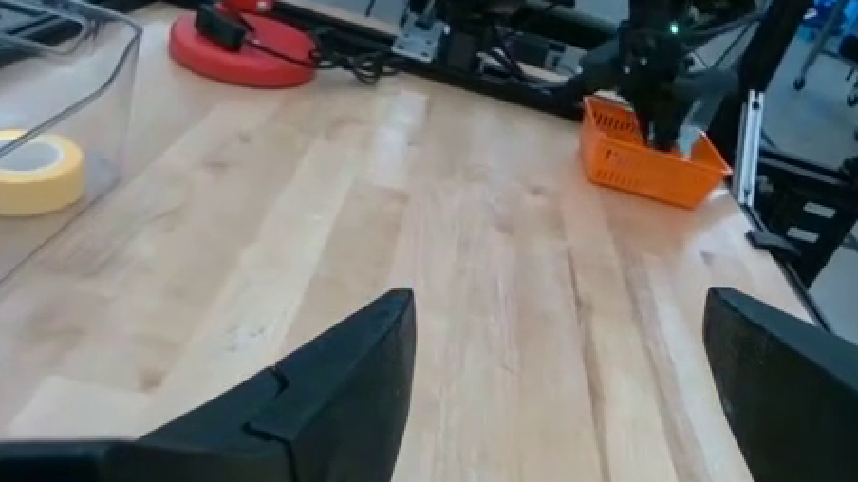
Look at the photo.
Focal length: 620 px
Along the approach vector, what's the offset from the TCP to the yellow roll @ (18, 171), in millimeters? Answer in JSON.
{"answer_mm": 246}
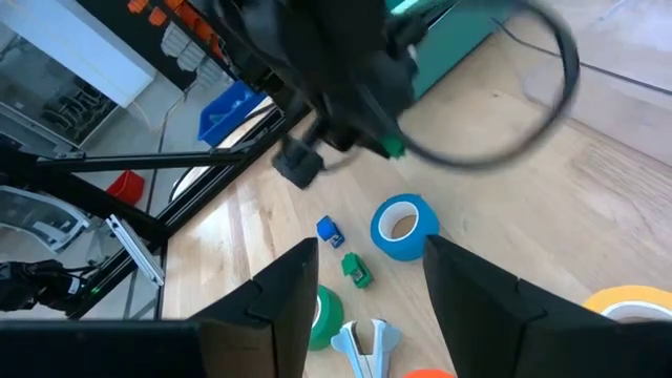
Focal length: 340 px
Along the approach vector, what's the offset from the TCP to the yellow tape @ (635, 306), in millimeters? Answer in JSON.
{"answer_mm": 64}
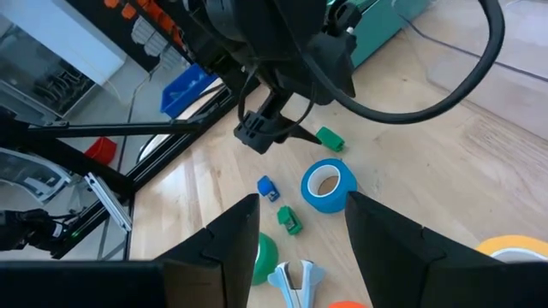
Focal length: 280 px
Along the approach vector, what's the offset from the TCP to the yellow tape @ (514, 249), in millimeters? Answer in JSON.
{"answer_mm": 65}
